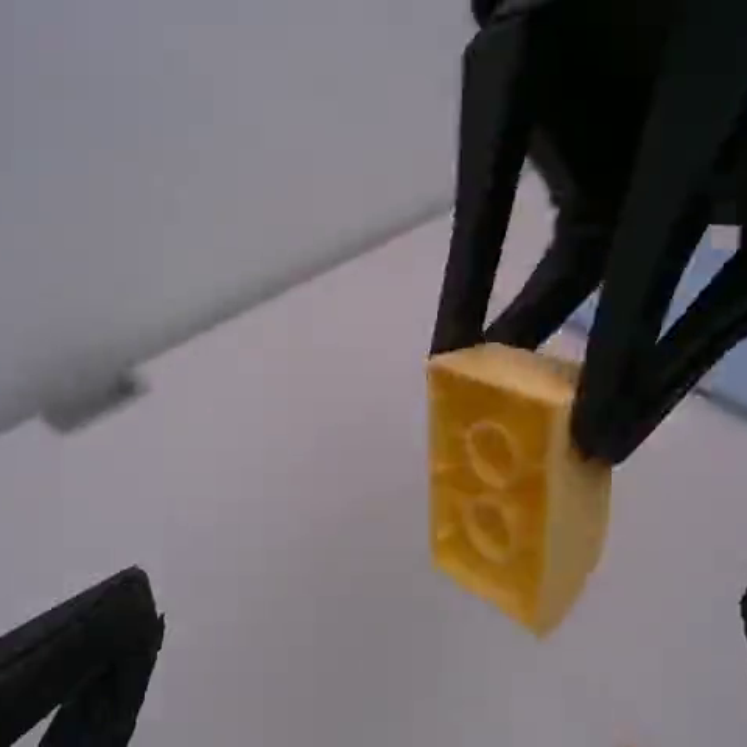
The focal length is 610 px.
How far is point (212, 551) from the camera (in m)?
0.358
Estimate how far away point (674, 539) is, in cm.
42.1
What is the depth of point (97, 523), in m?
0.360
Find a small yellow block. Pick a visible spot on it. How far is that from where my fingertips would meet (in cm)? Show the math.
Where the fingertips would meet: at (453, 600), depth ≈ 9.5 cm
Small yellow block: at (490, 514), depth ≈ 11.3 cm
Ahead = object depth - fingertip depth = 11.3 - 9.5 = 1.8 cm
Right of the fingertips ≈ 0.7 cm
Down from the fingertips ≈ -0.9 cm
Total distance = √(ahead² + right² + down²) = √(1.8² + 0.7² + (-0.9)²) = 2.1 cm
